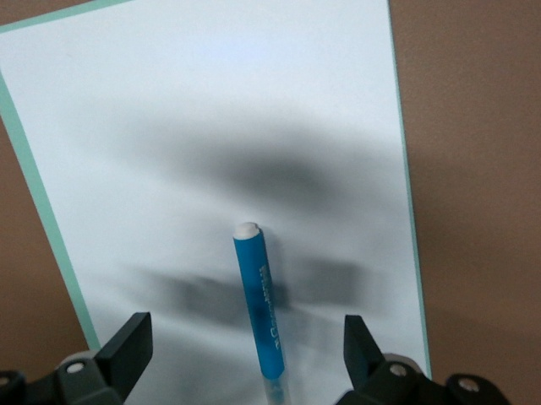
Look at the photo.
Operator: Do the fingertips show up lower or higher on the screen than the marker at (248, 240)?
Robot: lower
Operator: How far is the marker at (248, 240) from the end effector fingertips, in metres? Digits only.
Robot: 0.044
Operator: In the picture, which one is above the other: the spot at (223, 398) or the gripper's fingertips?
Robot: the gripper's fingertips
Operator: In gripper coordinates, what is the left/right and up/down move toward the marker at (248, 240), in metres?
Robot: left 0.002, then up 0.037
